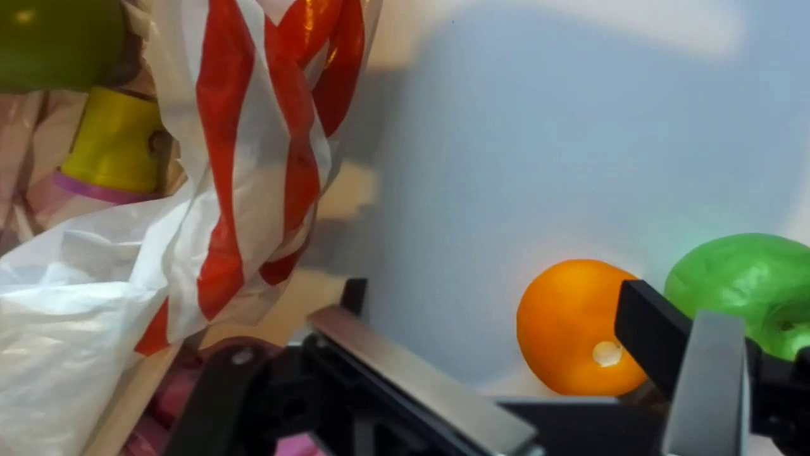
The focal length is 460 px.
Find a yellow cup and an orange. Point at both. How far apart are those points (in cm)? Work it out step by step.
Yellow cup: at (120, 142), depth: about 24.3 cm
Orange: at (569, 330), depth: about 24.2 cm
Offset across the image: about 25.4 cm
Depth offset = 24.3 - 24.2 = 0.1 cm
Straight-line distance = sqrt(offset across the image^2 + depth offset^2) = sqrt(25.4^2 + 0.1^2) = 25.4 cm
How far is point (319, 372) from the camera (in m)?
0.107
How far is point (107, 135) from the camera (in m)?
0.241
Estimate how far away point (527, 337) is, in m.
0.258
